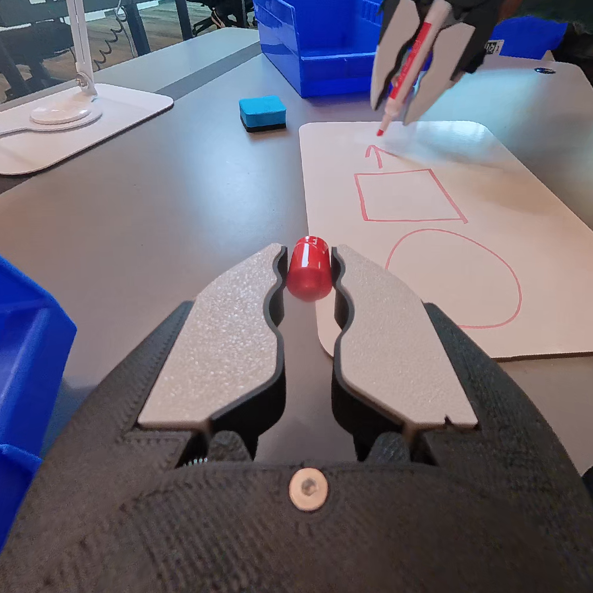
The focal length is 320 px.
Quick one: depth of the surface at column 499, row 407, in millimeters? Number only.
67
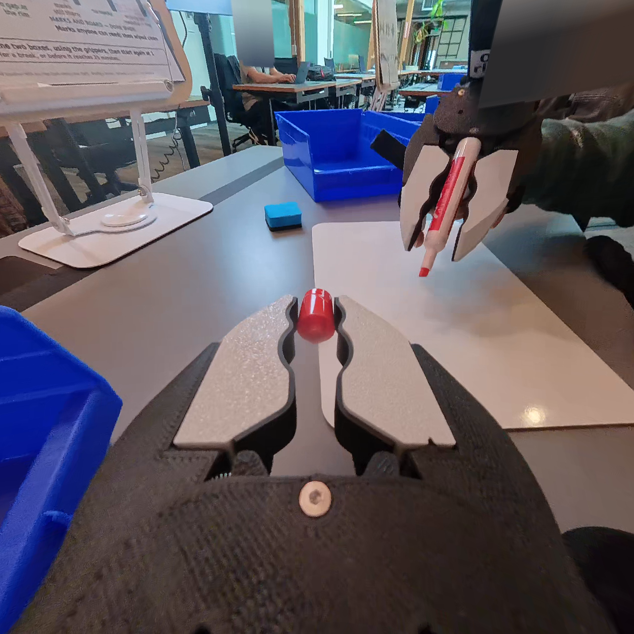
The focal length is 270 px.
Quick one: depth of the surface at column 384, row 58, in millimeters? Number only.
938
